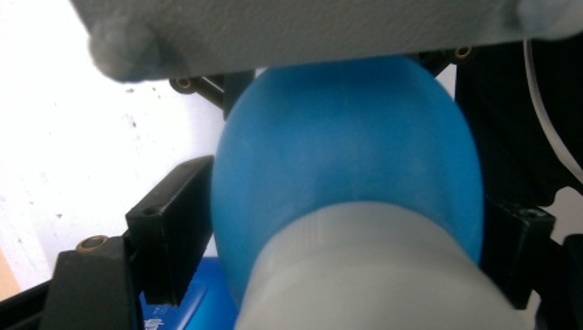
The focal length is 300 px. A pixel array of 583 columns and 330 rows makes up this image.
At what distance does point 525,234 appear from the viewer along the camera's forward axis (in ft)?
0.222

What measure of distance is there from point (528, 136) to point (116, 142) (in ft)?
1.436

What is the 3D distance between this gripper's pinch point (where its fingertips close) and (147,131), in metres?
0.230

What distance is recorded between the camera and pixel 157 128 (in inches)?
11.15

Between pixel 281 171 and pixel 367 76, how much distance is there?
28mm

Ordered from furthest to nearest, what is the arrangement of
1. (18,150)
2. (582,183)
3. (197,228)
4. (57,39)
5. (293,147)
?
(582,183), (18,150), (57,39), (197,228), (293,147)

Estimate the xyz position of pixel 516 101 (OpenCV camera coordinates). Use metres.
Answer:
(0.248, -0.070, 0.323)

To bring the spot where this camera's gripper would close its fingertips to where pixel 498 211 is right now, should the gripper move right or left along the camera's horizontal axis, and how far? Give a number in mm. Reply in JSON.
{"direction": "right", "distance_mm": 43}

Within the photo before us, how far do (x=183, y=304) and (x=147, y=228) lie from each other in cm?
22.9

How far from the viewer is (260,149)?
6.6 centimetres

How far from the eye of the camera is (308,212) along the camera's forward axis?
61 millimetres

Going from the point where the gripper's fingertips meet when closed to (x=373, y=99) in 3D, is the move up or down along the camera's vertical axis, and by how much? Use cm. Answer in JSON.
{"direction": "up", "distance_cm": 2.1}

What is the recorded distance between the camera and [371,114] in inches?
2.46

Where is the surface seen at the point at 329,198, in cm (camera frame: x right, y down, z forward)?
(0.8, 0.7, 6.0)

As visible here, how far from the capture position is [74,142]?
0.295 m

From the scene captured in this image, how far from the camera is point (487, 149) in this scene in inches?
13.61

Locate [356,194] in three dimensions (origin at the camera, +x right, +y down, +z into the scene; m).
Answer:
(0.013, 0.006, 0.060)

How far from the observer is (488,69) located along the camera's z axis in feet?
1.064

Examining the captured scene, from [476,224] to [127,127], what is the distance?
30.0cm

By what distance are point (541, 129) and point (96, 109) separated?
18.15 inches

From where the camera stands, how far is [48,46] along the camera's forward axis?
10.48 inches

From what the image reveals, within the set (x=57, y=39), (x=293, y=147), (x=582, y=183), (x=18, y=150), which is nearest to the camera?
(x=293, y=147)

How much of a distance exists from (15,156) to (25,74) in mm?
89

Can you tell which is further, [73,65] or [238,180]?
[73,65]

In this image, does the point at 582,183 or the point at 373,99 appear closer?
the point at 373,99

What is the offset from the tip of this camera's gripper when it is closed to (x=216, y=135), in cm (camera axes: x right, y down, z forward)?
(-8.0, -3.4, 16.8)

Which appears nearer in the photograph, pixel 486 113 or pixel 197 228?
pixel 197 228
